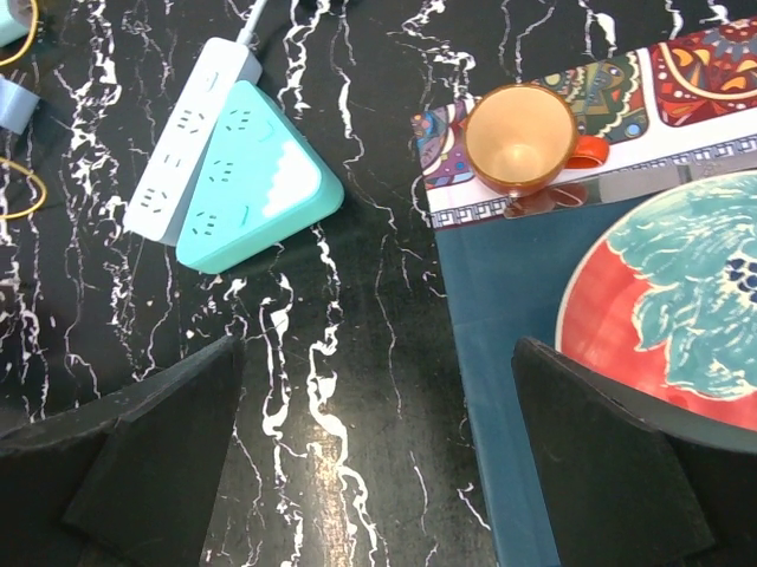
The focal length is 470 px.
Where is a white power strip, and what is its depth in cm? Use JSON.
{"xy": [156, 212], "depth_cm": 36.5}
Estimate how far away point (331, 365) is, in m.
0.339
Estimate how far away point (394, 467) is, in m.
0.317
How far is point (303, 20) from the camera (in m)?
0.392
